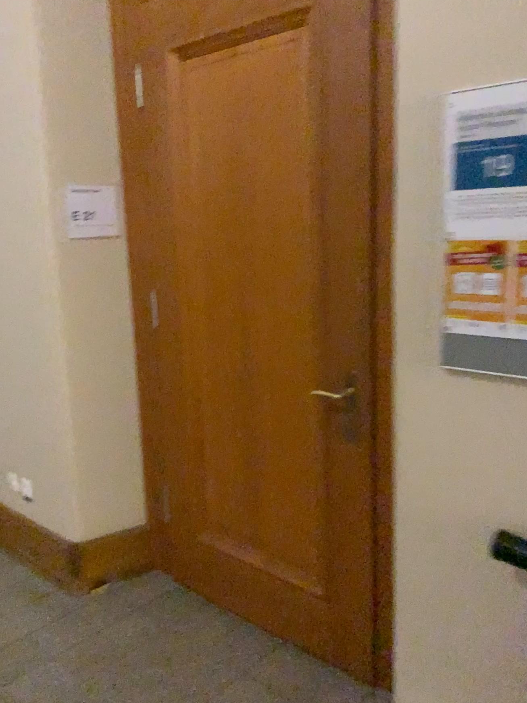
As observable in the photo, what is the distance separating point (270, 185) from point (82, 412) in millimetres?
1270

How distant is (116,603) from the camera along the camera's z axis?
2.69m

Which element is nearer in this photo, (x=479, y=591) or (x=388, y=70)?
(x=479, y=591)

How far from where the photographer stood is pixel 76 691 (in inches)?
86.5

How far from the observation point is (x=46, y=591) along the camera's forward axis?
9.19ft

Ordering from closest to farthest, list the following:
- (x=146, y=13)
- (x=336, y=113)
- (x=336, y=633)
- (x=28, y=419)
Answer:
(x=336, y=113), (x=336, y=633), (x=146, y=13), (x=28, y=419)

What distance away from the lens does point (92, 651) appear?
2.39 meters

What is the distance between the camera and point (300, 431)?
226cm

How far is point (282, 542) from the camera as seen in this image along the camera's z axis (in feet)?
7.94

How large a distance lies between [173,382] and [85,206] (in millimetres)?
802

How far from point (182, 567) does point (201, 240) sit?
145 cm

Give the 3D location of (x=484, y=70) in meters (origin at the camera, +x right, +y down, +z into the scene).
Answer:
(0.45, -0.57, 1.30)

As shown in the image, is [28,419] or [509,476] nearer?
[509,476]

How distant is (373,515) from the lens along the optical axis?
209cm

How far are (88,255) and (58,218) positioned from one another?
186mm

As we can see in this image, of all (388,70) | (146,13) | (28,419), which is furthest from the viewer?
(28,419)

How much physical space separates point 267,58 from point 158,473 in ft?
5.80

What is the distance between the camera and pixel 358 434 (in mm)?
2083

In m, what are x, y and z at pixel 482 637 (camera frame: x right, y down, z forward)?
(0.52, 0.68, 1.55)

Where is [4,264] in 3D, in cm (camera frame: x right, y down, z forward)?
(-118, -40, 290)

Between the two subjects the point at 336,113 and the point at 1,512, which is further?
the point at 1,512

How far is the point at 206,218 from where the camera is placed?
240cm

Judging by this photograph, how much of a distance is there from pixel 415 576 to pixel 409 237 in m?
0.86
